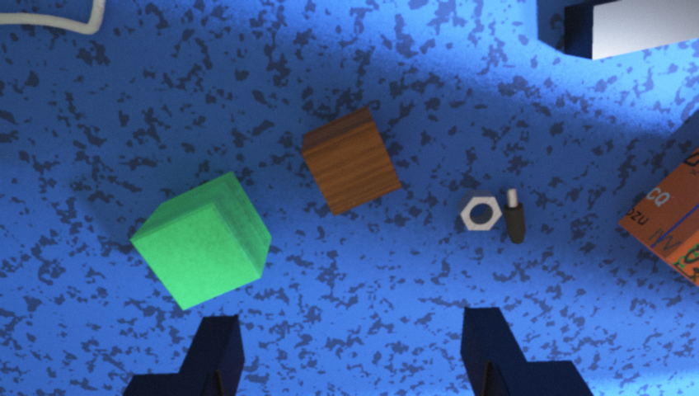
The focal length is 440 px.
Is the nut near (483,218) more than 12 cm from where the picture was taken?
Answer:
Yes.
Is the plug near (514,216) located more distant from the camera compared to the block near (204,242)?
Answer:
Yes.
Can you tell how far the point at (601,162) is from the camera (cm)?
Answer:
23.3
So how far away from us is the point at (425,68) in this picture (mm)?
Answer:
210
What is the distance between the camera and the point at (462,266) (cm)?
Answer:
25.5
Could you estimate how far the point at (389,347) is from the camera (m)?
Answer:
0.277
